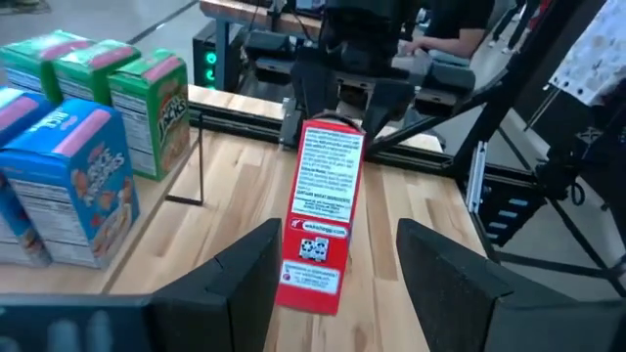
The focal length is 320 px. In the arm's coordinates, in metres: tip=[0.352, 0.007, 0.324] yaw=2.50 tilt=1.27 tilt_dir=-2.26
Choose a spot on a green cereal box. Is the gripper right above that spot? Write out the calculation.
Green cereal box: at (149, 82)
Spot straight below the gripper: below the picture
Error right in the picture ≈ -0.159 m
Error up in the picture ≈ 0.211 m
Picture right, in the arm's axes = (cos(yaw), sin(yaw)) = (cos(2.50), sin(2.50)) = (-0.801, 0.598)
Picture up, in the arm's axes = (-sin(yaw), cos(yaw)) = (-0.598, -0.801)
Move = error right · picture right + error up · picture up = -0.159 · (-0.801, 0.598) + 0.211 · (-0.598, -0.801) = (0.001, -0.264) m
Goal = tip + move = (0.352, 0.007) + (0.001, -0.264) = (0.353, -0.257) m
Distance to move = √(0.001² + (-0.264)²) = 0.264 m
Lined up (within 0.02 m)? 0.264 ≥ 0.02, so no
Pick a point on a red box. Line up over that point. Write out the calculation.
Red box: at (327, 136)
Spot straight below the gripper: below the picture
Error right in the picture ≈ -0.003 m
Error up in the picture ≈ 0.080 m
Picture right, in the arm's axes = (cos(yaw), sin(yaw)) = (cos(2.50), sin(2.50)) = (-0.801, 0.598)
Picture up, in the arm's axes = (-sin(yaw), cos(yaw)) = (-0.598, -0.801)
Move = error right · picture right + error up · picture up = -0.003 · (-0.801, 0.598) + 0.080 · (-0.598, -0.801) = (-0.045, -0.066) m
Goal = tip + move = (0.352, 0.007) + (-0.045, -0.066) = (0.307, -0.059) m
Distance to move = √((-0.045)² + (-0.066)²) = 0.080 m
Lined up to begin with (within 0.02 m)? 0.080 ≥ 0.02, so no
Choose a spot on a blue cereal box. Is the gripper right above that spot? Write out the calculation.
Blue cereal box: at (66, 166)
Spot straight below the gripper: below the picture
Error right in the picture ≈ -0.161 m
Error up in the picture ≈ 0.087 m
Picture right, in the arm's axes = (cos(yaw), sin(yaw)) = (cos(2.50), sin(2.50)) = (-0.801, 0.598)
Picture up, in the arm's axes = (-sin(yaw), cos(yaw)) = (-0.598, -0.801)
Move = error right · picture right + error up · picture up = -0.161 · (-0.801, 0.598) + 0.087 · (-0.598, -0.801) = (0.077, -0.166) m
Goal = tip + move = (0.352, 0.007) + (0.077, -0.166) = (0.429, -0.159) m
Distance to move = √(0.077² + (-0.166)²) = 0.183 m
Lined up (within 0.02 m)? 0.183 ≥ 0.02, so no
